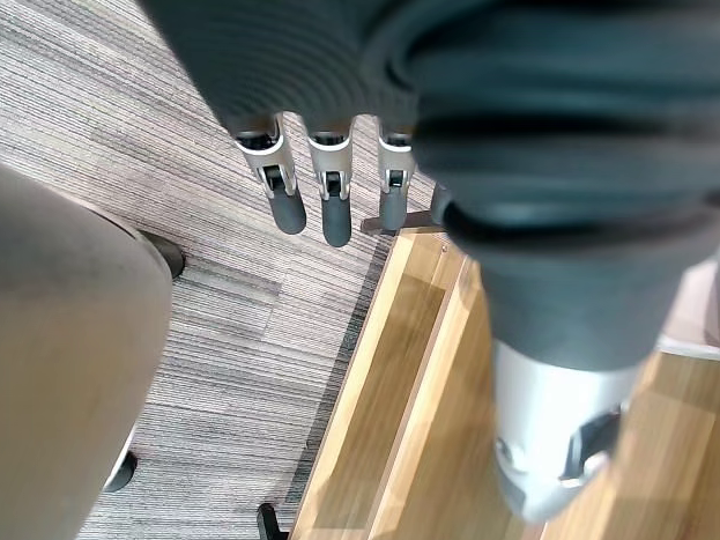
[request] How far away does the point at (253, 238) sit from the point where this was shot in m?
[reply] 0.538
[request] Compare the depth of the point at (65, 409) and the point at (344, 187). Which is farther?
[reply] point at (344, 187)
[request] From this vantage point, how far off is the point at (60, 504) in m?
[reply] 0.096
